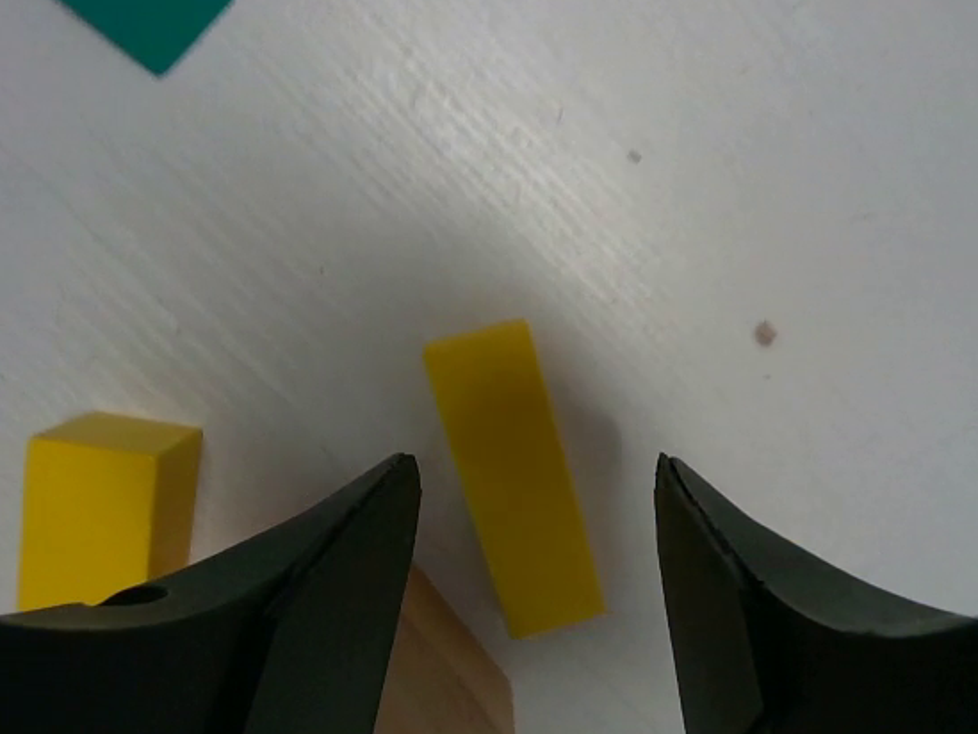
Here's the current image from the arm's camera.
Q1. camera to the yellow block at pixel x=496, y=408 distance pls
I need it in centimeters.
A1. roughly 16.0 cm

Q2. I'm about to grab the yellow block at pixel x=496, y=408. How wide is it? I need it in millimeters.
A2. roughly 24 mm

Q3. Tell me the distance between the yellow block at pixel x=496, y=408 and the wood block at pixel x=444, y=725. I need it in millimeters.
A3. roughly 75 mm

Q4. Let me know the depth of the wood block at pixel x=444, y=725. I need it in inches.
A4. roughly 6.3 in

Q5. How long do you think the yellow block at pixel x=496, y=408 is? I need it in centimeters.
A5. roughly 7.4 cm

